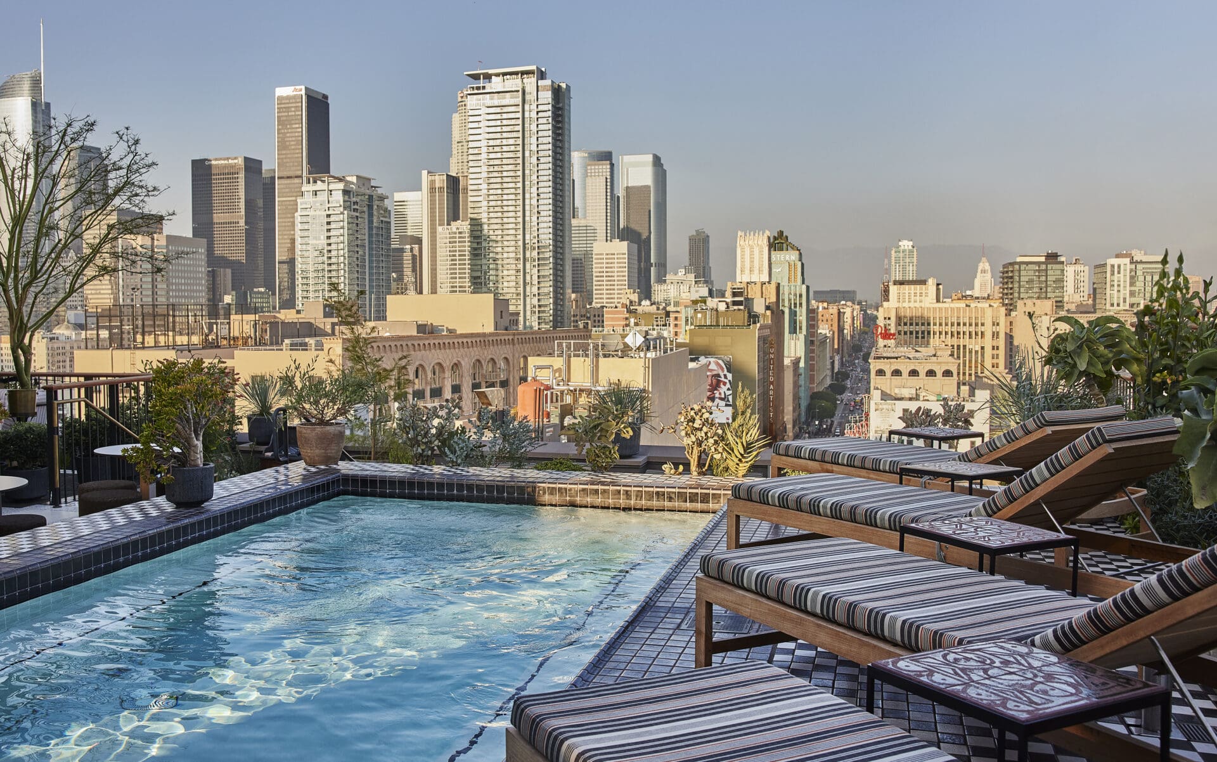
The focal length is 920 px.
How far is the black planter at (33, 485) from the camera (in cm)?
619.5
